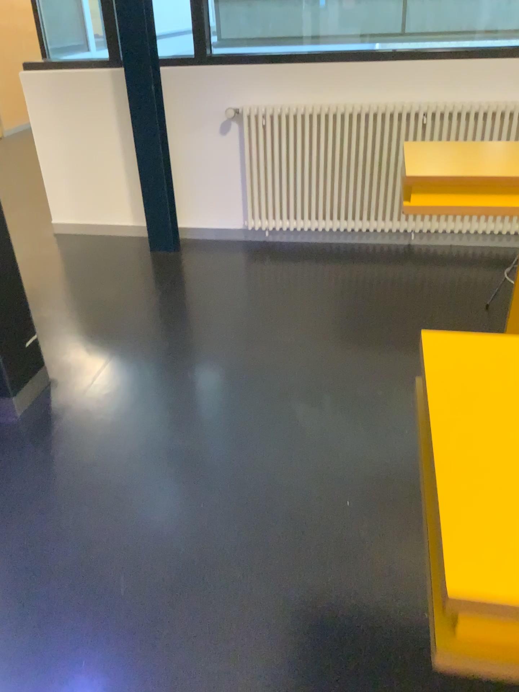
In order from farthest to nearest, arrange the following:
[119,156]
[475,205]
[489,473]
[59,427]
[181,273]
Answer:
[119,156]
[181,273]
[59,427]
[475,205]
[489,473]

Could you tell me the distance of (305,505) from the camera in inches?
71.8

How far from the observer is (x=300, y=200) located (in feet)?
11.9

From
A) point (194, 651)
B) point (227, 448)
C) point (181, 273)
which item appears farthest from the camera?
point (181, 273)

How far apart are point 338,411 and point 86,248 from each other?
2374 millimetres

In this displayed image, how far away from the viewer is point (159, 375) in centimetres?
251

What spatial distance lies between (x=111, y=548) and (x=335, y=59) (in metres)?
2.86

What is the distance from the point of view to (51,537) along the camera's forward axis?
68.9 inches

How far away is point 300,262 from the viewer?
3590 millimetres

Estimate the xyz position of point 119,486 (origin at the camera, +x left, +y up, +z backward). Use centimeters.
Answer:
(47, -49, -193)

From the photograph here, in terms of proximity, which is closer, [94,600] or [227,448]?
[94,600]

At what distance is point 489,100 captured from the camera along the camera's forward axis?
3.19 meters

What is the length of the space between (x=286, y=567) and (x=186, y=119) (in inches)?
113

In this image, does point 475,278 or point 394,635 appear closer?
point 394,635

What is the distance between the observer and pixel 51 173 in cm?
395

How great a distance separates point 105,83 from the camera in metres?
3.57

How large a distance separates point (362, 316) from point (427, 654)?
69.2 inches

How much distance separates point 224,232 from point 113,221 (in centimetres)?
81

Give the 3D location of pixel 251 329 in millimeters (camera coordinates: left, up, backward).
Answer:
(34, 43, -2832)

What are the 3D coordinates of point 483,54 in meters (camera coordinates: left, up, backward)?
(-1.22, 1.54, -3.13)

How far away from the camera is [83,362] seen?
262cm

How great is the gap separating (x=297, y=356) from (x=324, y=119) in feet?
5.27

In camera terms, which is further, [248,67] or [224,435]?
[248,67]
